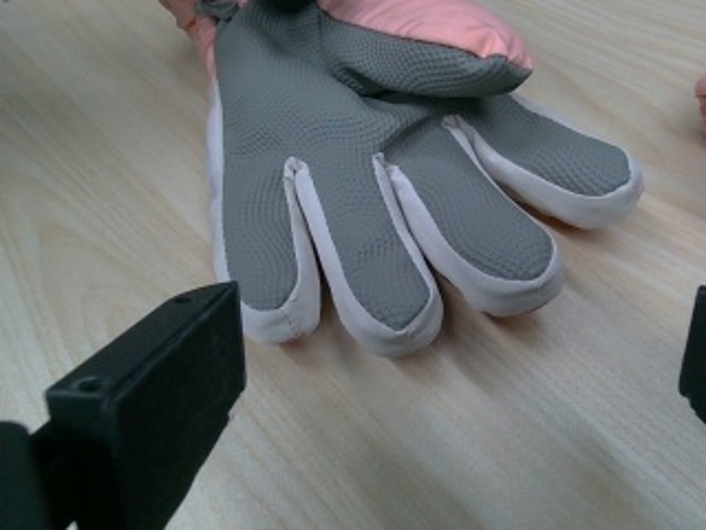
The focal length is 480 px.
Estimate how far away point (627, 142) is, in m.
0.176
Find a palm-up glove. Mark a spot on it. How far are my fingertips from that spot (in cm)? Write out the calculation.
Where the fingertips would meet: pixel (451, 292), depth ~ 11.2 cm
Palm-up glove: pixel (371, 135), depth ~ 14.0 cm
Forward = object depth - fingertip depth = 14.0 - 11.2 = 2.8 cm
Right of the fingertips ~ -2.1 cm
Down from the fingertips ~ -4.4 cm
Distance = sqrt(forward**2 + right**2 + down**2) = sqrt(2.8**2 + (-2.1)**2 + (-4.4)**2) = 5.6 cm
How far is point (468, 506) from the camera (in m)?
0.115
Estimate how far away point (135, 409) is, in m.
0.058
